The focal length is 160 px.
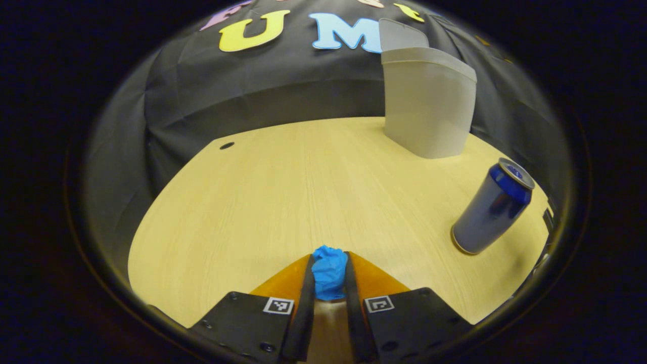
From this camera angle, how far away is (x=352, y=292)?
78 millimetres

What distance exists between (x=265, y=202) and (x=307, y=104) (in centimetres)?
54.3

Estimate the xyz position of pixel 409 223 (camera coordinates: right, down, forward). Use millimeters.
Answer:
(115, 57, 187)

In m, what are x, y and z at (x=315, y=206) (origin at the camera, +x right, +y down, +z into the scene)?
(-0.010, 0.034, 0.230)

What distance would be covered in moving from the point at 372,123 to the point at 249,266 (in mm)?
621

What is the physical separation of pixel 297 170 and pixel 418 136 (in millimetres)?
291

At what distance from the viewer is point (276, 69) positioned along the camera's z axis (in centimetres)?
46.8

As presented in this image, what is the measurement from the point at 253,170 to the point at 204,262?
23.4 centimetres

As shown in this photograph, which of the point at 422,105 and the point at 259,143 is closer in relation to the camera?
the point at 422,105

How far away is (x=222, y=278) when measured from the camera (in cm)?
13.3

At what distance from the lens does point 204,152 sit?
18.85 inches

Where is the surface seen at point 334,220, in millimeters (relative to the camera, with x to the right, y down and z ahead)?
(16, 52, 205)

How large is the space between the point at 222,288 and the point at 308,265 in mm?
118

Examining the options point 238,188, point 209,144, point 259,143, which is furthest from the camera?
point 209,144

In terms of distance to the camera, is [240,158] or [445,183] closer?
[445,183]

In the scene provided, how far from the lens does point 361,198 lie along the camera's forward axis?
0.235 m

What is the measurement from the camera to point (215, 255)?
16.0 cm

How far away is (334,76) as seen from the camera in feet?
1.726

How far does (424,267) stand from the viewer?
0.431 feet

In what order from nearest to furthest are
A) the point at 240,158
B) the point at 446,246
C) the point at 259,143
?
the point at 446,246
the point at 240,158
the point at 259,143

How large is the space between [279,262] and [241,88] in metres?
0.702

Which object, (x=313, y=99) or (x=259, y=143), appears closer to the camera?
(x=259, y=143)

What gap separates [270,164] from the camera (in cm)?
34.2
